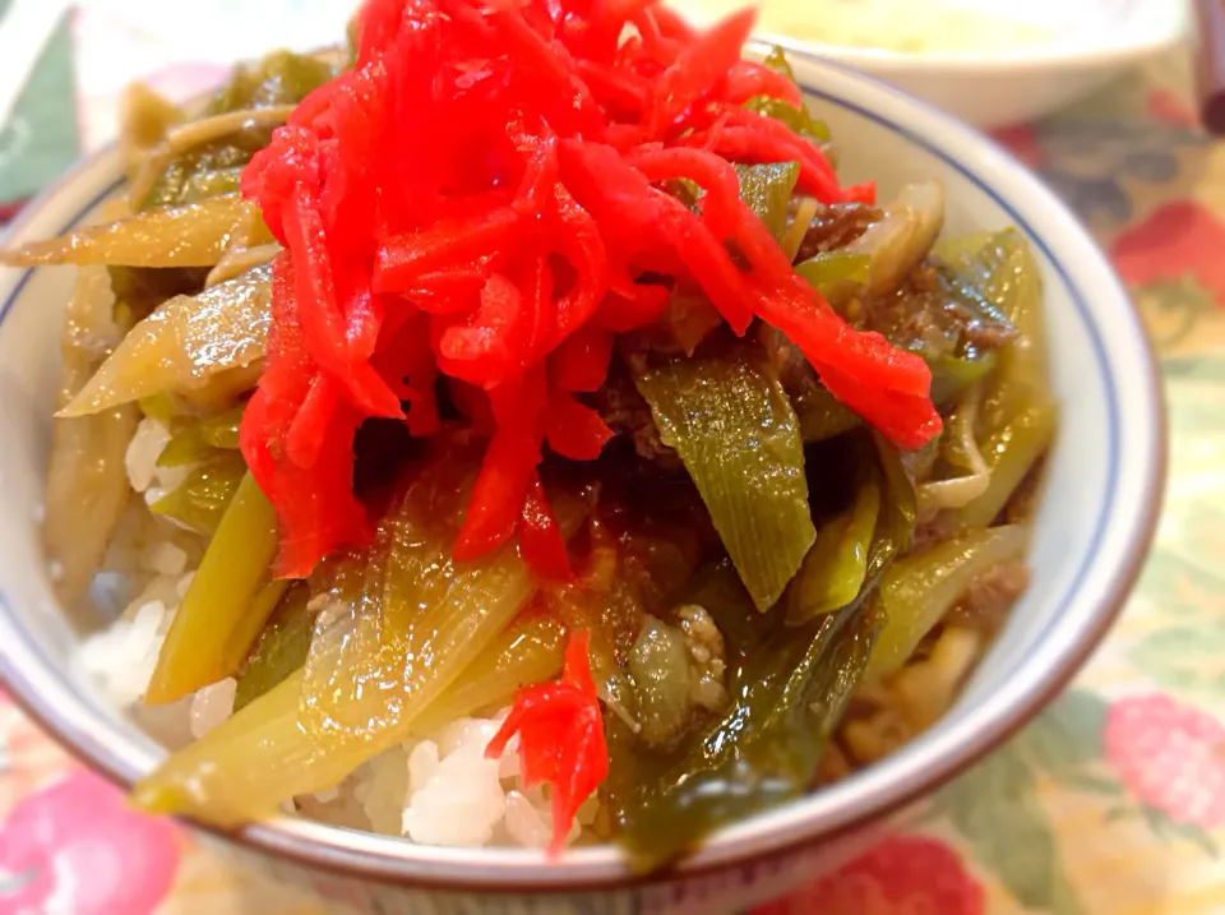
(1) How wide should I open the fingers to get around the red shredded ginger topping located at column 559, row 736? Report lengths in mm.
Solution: 10 mm
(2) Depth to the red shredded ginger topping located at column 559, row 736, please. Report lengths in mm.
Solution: 153 mm
